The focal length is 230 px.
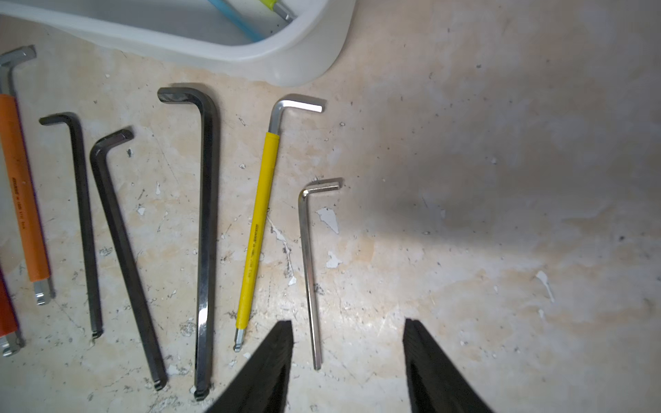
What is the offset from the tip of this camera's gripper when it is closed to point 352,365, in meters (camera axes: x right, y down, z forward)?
(0.010, 0.060, 0.073)

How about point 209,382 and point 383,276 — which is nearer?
point 383,276

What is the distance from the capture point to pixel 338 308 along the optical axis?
16.8cm

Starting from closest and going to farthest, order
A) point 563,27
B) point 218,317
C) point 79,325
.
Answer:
point 563,27, point 218,317, point 79,325

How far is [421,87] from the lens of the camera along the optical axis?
149 millimetres

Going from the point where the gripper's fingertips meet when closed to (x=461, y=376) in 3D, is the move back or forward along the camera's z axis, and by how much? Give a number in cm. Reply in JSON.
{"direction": "back", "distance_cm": 2.9}

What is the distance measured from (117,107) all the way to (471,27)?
26.6 centimetres

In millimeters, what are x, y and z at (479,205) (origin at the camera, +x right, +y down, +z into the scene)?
(90, 2, 148)

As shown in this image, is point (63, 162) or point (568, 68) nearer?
point (568, 68)

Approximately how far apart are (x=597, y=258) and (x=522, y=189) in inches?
2.25

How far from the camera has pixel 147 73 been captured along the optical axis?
0.593 ft

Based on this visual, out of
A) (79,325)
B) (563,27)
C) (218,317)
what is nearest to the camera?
(563,27)

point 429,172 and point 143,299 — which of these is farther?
point 143,299

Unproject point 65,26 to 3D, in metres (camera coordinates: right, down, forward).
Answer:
(-0.150, -0.090, 0.127)

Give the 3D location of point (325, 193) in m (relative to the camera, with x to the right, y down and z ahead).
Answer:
(-0.008, -0.006, 0.164)

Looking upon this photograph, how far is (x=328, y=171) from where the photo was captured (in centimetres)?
16.3

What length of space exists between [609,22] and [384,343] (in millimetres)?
225

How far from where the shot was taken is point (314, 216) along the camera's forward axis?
166mm

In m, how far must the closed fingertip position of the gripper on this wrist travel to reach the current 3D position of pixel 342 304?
0.074

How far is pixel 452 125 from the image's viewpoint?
147 millimetres

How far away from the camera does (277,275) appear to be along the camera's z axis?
0.174 meters

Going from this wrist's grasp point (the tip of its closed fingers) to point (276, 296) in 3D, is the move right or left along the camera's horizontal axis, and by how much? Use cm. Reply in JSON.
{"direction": "left", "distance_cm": 4.6}

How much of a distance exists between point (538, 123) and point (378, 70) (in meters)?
0.101

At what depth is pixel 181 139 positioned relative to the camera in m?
0.180

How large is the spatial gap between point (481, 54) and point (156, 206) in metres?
0.256

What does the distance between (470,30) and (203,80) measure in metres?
0.185

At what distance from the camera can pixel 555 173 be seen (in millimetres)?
139
